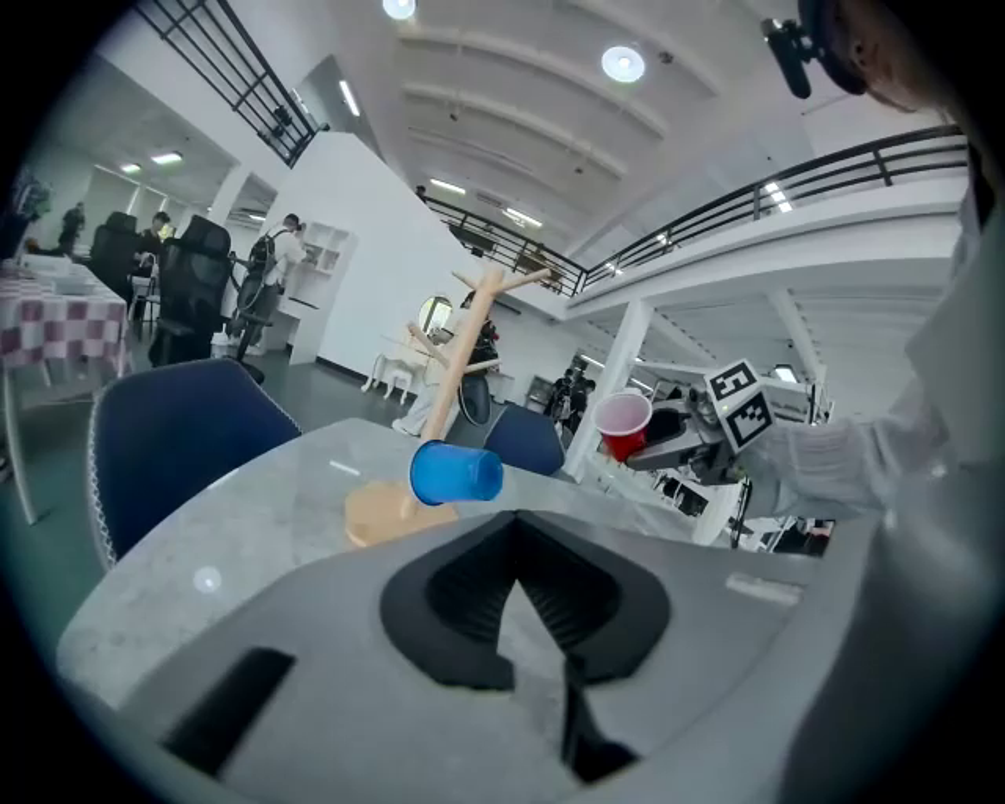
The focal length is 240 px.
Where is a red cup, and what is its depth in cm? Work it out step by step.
Location: (622, 416)
Edge pixels: (612, 396), (642, 448)
Size in pixels = √((642 − 612)² + (448 − 396)²) = 60 px
Physical size ≈ 7.5 cm
Depth = focal length × physical size / size in pixels = 240 × 7.5 / 60 = 30.0 cm
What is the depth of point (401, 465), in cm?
41.1
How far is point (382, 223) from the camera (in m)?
2.691
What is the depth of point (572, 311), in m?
4.641
